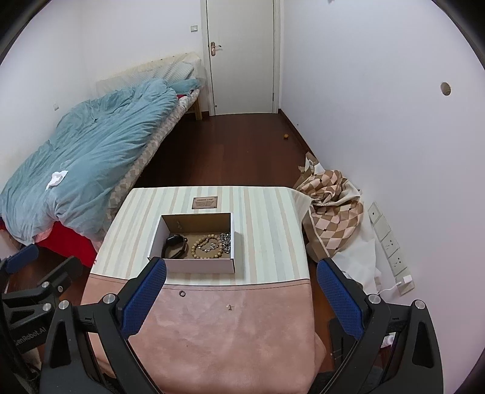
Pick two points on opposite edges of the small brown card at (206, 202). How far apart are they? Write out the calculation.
True size ≈ 7.4 cm
Edge pixels: (192, 203), (217, 202)
Apparent size = √((217 − 192)² + (203 − 202)²) = 25 px
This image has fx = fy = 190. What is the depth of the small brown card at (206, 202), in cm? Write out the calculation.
Distance = focal length × true size / apparent size = 190 × 7.4 / 25 = 56.2 cm
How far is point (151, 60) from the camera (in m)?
1.594
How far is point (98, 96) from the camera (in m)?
1.684
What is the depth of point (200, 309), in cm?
33.7
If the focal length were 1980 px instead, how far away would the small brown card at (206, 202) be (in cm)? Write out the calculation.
Distance = focal length × true size / apparent size = 1980 × 7.4 / 25 = 586.1 cm
